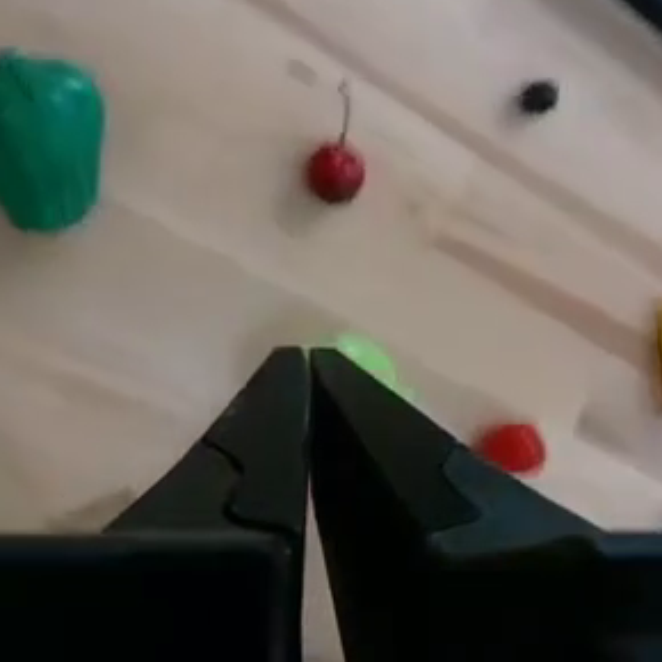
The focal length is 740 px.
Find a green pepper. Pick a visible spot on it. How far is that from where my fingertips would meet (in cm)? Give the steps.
Where the fingertips would meet: pixel (319, 386), depth ~ 11.0 cm
Green pepper: pixel (30, 140), depth ~ 21.9 cm
Ahead = object depth - fingertip depth = 21.9 - 11.0 = 10.9 cm
Right of the fingertips ~ -7.6 cm
Down from the fingertips ~ -5.4 cm
Straight-line distance = sqrt(ahead**2 + right**2 + down**2) = sqrt(10.9**2 + (-7.6)**2 + (-5.4)**2) = 14.3 cm
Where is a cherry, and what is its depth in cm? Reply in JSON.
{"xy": [336, 172], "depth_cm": 28.4}
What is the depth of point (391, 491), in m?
0.066
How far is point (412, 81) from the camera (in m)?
0.303
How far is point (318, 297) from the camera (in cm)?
30.0
